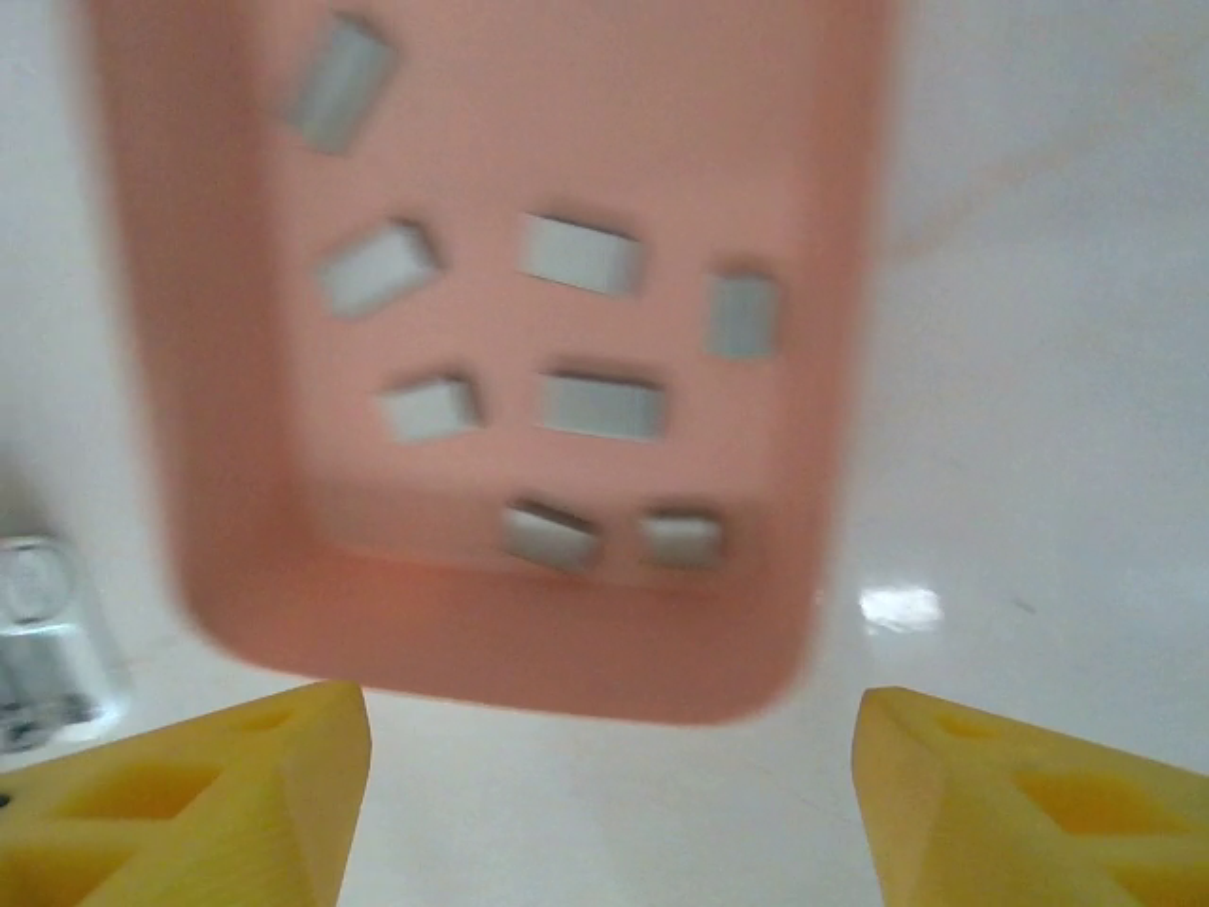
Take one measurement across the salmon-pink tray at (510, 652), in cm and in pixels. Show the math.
Actual size ≈ 14.6 cm
Edge pixels: (140, 361), (854, 361)
Apparent size = 854 - 140 = 714 px
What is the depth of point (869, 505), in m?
0.170
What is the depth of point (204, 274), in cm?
15.5
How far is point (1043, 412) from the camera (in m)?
0.158
